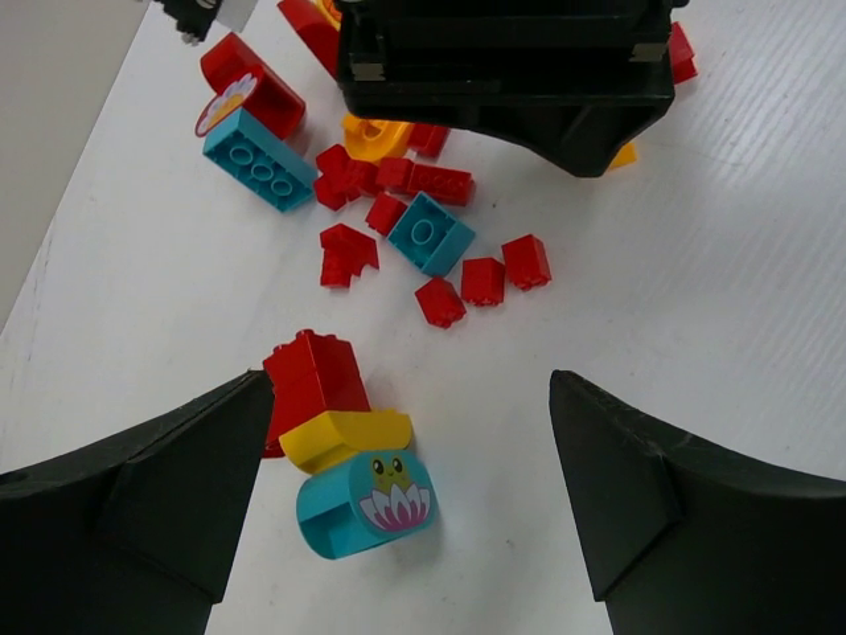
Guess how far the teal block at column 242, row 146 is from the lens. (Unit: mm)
298
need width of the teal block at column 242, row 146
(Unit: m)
0.036
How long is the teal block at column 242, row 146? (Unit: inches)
2.6
